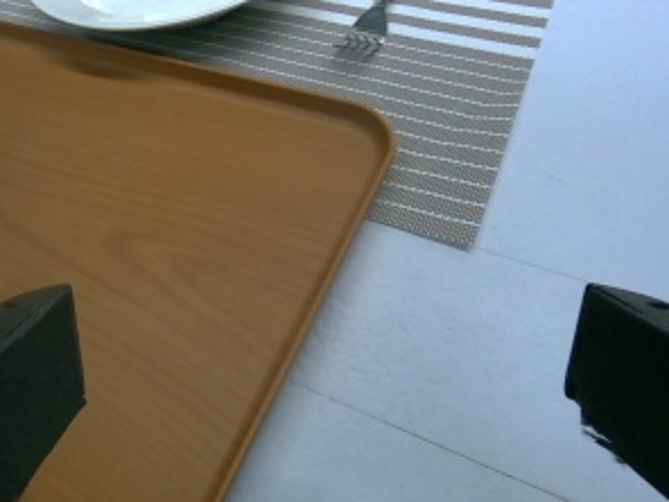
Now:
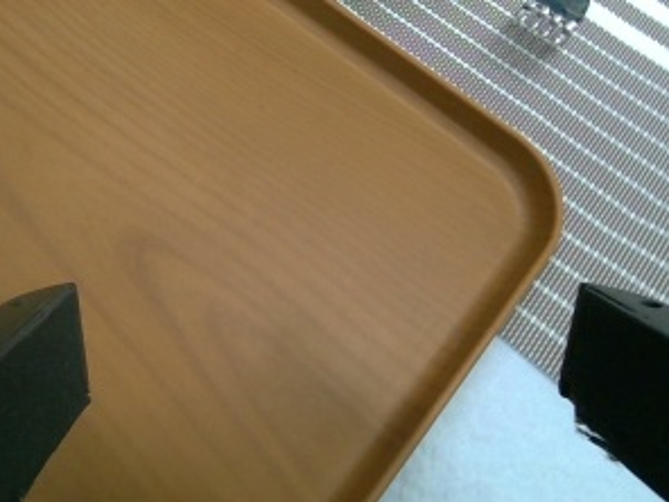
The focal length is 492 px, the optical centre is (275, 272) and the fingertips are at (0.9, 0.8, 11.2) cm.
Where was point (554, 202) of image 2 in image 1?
[388, 132]
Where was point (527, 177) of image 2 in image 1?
[370, 126]
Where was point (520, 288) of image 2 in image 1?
[374, 184]
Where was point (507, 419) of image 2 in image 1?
[401, 271]
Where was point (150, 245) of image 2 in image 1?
[126, 236]
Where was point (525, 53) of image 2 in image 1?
[354, 63]
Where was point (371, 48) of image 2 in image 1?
[247, 88]
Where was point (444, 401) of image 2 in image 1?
[335, 266]
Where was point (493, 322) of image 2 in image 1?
[361, 208]
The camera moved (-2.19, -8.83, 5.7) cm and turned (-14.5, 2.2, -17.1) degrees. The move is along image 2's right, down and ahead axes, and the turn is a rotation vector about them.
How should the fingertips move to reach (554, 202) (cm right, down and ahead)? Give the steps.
In image 1: (388, 132)
Lens distortion: small
Without the rotation = (388, 132) rotated by (14.5, -2.2, 17.1) degrees = (438, 31)
Shift in y = 31 - 202 = -171 px
Pixels from centre = 31 - 272 = -241 px
Depth = (focal length * move down - pixels from centre * move ahead) / shift = (492 * (-8.83) - (-241) * 5.7) / (-171) = (-4344.36 - (-1373.7)) / (-171) = -2970.66 / (-171) = 17.4 cm
Right of the camera = (x - centre x) * depth / focal length = (554 - 275) * 17.4 / 492 = 9.9 cm
Down from the camera = (y - centre y) * depth / focal length = (202 - 272) * 17.4 / 492 = -2.5 cm
From the fingertips = (right, down, depth) - fingertips = (9.9, -2.5, 17.4) - (0.9, 0.8, 11.2) = (9.0, -3.3, 6.2) cm
Would the fingertips close on that exact spot? no
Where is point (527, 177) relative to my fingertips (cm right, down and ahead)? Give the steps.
In image 1: (370, 126)
Lens distortion: small
Without the rotation = (370, 126) rotated by (14.5, -2.2, 17.1) degrees = (422, 17)
Shift in y = 17 - 177 = -160 px
Pixels from centre = 17 - 272 = -255 px
Depth = (focal length * move down - pixels from centre * move ahead) / shift = (492 * (-8.83) - (-255) * 5.7) / (-160) = (-4344.36 - (-1453.5)) / (-160) = -2890.86 / (-160) = 18.1 cm
Right of the camera = (x - centre x) * depth / focal length = (527 - 275) * 18.1 / 492 = 9.3 cm
Down from the camera = (y - centre y) * depth / focal length = (177 - 272) * 18.1 / 492 = -3.5 cm
From the fingertips = (right, down, depth) - fingertips = (9.3, -3.5, 18.1) - (0.9, 0.8, 11.2) = (8.4, -4.3, 6.9) cm
Would the fingertips close on that exact spot? no
